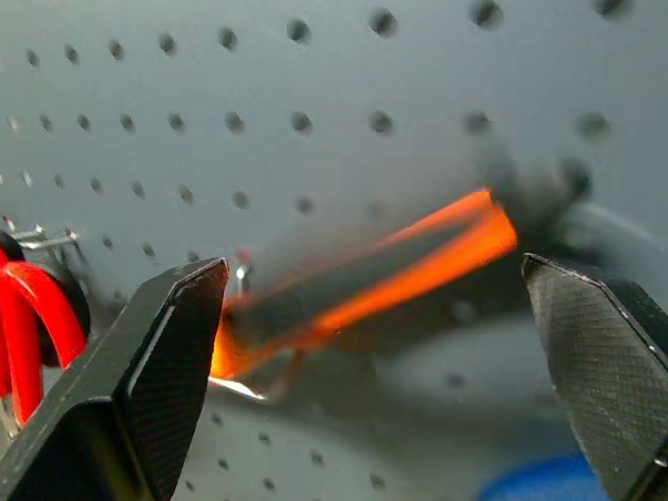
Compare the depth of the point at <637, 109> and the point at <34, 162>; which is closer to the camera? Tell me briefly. The point at <637, 109>, it seems.
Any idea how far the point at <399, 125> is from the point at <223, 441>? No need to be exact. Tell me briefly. I'd say 15 centimetres.
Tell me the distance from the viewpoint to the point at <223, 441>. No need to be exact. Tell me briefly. The depth is 18 centimetres.
